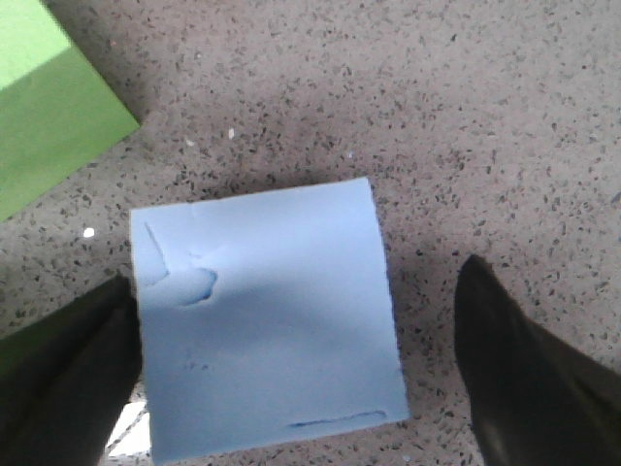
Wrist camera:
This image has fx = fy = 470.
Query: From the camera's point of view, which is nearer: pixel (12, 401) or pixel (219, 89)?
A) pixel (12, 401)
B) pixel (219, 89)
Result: A
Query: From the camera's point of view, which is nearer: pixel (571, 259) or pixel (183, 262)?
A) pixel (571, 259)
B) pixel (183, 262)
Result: B
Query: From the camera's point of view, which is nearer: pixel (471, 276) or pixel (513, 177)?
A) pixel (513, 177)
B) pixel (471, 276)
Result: B
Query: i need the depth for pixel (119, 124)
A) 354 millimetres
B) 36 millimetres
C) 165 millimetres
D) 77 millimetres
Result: C
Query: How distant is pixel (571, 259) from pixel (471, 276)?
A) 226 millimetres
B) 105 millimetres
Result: B
